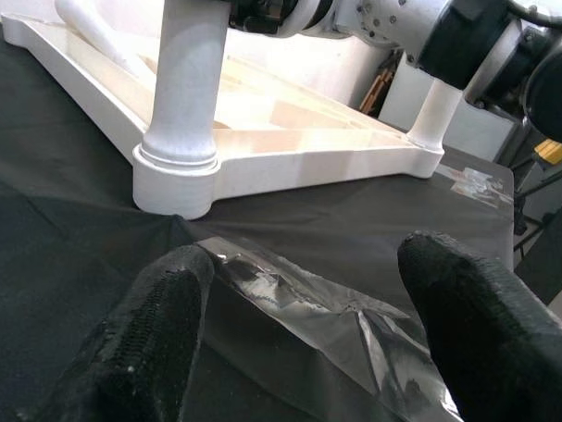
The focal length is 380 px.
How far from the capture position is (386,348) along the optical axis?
0.209m

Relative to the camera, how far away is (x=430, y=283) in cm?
8.6

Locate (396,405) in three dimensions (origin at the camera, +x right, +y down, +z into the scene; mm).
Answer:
(56, 95, 181)

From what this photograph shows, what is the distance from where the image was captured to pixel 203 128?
259 millimetres

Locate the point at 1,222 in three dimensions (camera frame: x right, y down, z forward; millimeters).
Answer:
(-166, 7, 223)

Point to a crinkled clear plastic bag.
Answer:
[336, 306]

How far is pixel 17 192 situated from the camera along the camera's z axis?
252 mm

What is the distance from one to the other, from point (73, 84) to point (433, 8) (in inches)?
14.13

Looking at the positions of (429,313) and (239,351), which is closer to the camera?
(429,313)

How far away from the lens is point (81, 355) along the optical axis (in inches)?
2.40

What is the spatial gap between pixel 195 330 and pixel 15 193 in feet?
0.754

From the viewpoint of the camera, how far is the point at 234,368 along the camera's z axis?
178mm

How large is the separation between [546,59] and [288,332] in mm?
220

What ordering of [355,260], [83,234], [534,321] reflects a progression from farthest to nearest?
[355,260] → [83,234] → [534,321]

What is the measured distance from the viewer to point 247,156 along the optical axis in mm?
310

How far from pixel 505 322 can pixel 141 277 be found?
0.070 metres

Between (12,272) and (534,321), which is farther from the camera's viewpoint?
(12,272)

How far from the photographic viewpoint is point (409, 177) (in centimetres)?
50.9
